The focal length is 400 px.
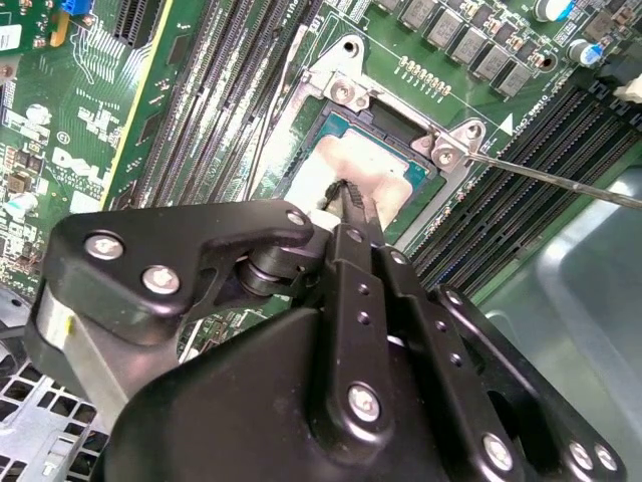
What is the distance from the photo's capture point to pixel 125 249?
7.4 centimetres

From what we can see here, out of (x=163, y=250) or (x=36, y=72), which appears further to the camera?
(x=36, y=72)

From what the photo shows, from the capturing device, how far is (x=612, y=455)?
88 mm

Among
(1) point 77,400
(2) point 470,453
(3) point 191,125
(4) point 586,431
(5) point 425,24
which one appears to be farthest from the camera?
(1) point 77,400

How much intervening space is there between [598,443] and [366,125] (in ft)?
0.384

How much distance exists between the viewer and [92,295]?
0.068m

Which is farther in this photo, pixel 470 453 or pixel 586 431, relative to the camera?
pixel 586 431

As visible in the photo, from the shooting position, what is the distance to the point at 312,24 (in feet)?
0.445

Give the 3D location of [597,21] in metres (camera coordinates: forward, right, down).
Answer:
(0.131, 0.093, -0.072)

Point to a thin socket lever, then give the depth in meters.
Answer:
[553,179], 0.116 meters

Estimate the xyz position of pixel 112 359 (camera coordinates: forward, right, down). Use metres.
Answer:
(0.067, -0.035, 0.021)

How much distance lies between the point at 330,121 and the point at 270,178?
0.035m

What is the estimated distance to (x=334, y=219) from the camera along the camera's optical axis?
14.4 cm

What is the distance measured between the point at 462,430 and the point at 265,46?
5.16 inches

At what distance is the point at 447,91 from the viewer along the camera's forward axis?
5.76 inches

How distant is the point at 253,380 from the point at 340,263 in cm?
4.3

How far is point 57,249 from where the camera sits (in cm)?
6.9

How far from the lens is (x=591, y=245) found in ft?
0.543
